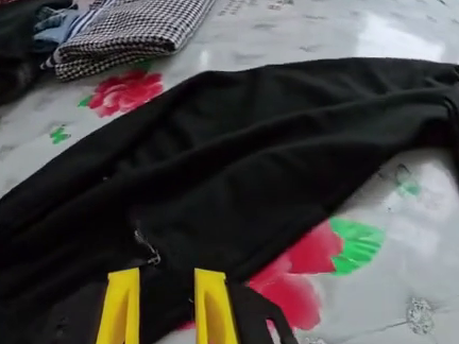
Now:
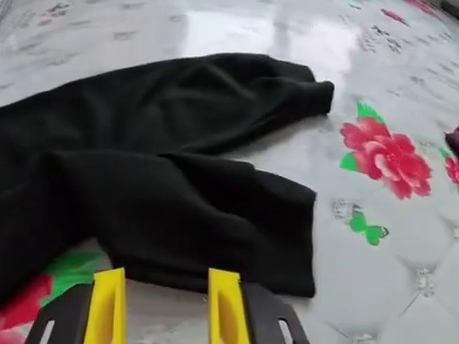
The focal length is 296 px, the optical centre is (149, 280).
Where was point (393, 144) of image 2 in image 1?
out of view
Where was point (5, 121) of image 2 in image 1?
[272, 88]
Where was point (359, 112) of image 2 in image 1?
out of view
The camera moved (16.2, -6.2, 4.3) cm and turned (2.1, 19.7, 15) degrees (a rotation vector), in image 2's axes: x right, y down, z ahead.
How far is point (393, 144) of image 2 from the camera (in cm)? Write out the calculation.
Same point in image 1: out of view, so can't triangulate
Depth by eye ≈ 28.9 cm
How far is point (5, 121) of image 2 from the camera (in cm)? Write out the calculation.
Same point in image 1: (272, 88)
Lens distortion: too large to triangulate
Depth by eye ≈ 33.2 cm
